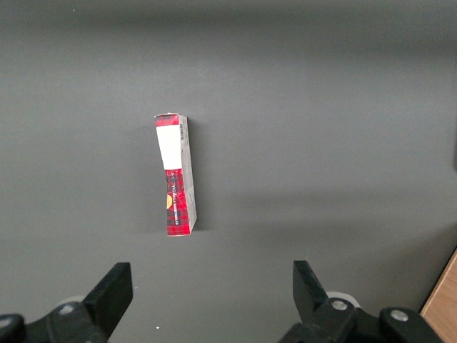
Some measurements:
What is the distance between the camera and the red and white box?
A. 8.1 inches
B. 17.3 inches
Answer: B
